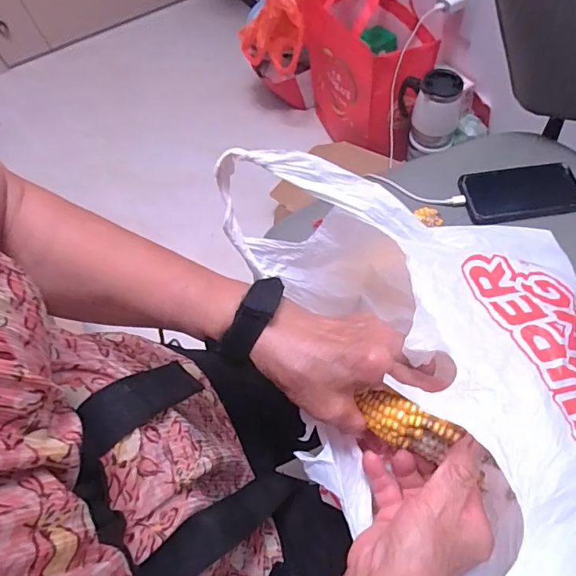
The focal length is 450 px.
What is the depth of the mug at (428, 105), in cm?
98.7
